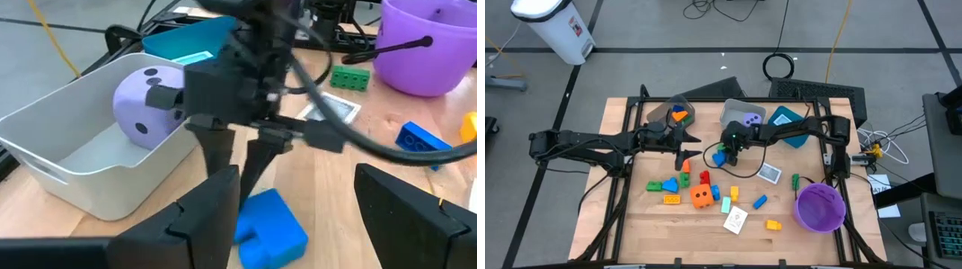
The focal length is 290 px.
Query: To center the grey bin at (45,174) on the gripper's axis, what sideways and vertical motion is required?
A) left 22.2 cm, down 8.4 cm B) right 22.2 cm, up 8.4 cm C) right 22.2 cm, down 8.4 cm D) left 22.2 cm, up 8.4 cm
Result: A
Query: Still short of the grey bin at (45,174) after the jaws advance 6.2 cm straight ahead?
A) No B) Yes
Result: B
